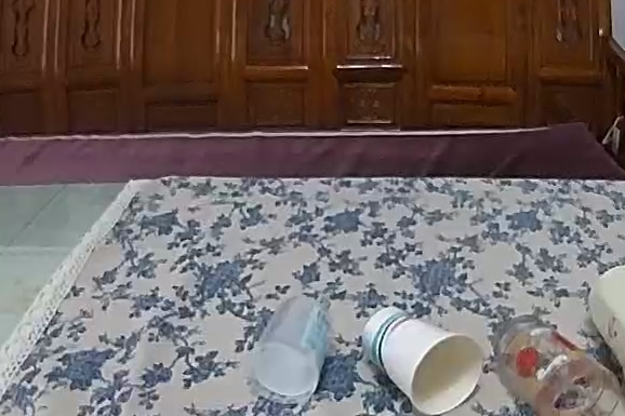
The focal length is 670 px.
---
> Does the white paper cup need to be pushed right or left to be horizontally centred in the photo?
left
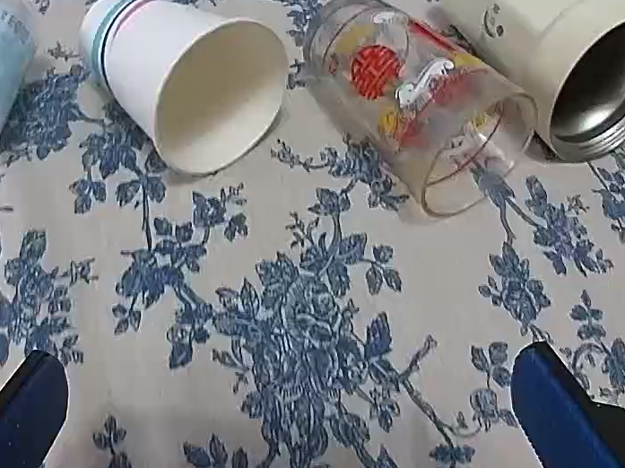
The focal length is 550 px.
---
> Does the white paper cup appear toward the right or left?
left
